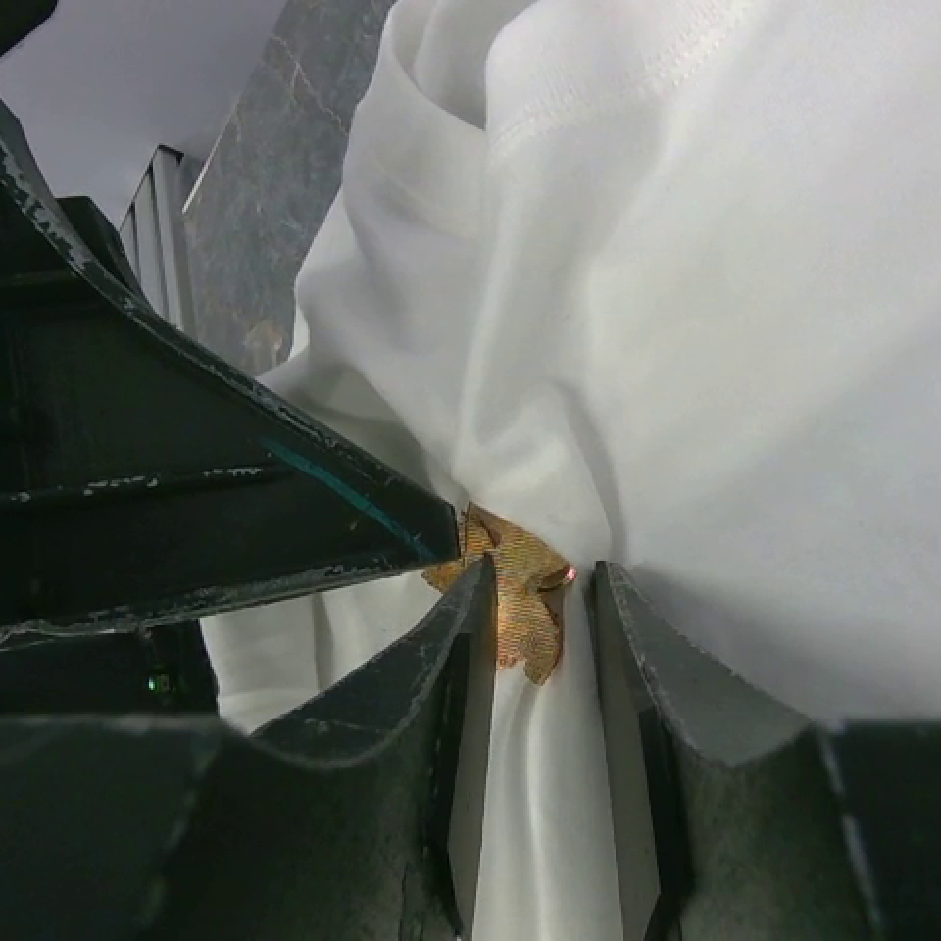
Project the fingertip-to-cloth seen at [781, 302] vector onto the approach axis: how long is it? Reply in plain English.
Answer:
The cloth seen at [781, 302] is 3.0 cm ahead.
how far forward along the gripper's axis is the orange-red glittering leaf-shaped brooch seen at [532, 577] relative to the finger tips
Reply in plain English.
Answer:
Approx. 0.6 cm.
Does the end effector have to travel left to line up with the cloth seen at [781, 302]? (Y/N)
Answer:
N
